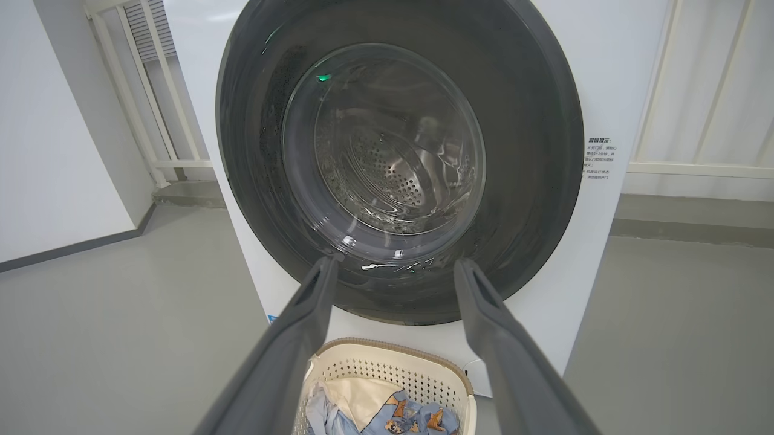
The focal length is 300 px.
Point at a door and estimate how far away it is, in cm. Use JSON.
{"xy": [532, 151], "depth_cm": 29.8}
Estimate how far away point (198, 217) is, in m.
1.480
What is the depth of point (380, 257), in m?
0.457
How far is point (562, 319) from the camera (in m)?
0.416
